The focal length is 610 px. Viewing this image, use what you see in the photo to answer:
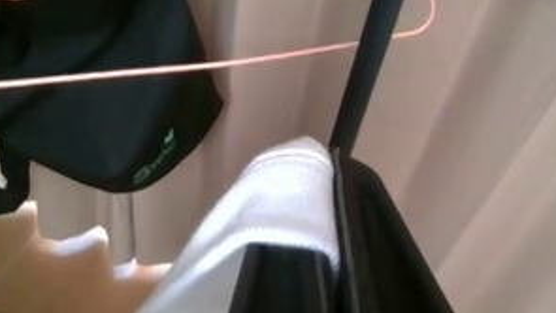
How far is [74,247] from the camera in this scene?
1.477 m

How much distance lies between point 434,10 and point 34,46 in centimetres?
49.8

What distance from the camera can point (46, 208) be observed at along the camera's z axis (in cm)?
139.4

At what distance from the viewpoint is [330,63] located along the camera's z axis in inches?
37.23

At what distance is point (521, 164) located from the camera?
0.884m

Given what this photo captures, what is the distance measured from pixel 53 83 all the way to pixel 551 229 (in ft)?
2.401

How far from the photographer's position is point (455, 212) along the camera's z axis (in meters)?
0.985

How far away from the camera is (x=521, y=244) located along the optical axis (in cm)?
98.0

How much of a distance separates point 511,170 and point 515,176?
0.012 meters

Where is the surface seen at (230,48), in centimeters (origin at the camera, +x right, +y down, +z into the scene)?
(-6.9, -15.9, 93.1)

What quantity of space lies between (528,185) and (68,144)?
2.105 feet

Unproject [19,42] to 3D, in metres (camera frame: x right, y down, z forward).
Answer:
(-0.257, -0.113, 0.620)

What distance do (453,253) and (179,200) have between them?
21.70 inches

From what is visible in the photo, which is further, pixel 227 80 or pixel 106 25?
pixel 227 80

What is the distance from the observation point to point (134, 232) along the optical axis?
4.356ft

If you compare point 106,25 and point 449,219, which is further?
point 449,219

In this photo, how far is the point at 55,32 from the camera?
62.5 centimetres

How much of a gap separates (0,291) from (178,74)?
900 millimetres

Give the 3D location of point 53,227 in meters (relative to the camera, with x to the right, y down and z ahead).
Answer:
(-0.529, 0.168, 1.443)

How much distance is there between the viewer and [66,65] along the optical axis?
0.650 meters
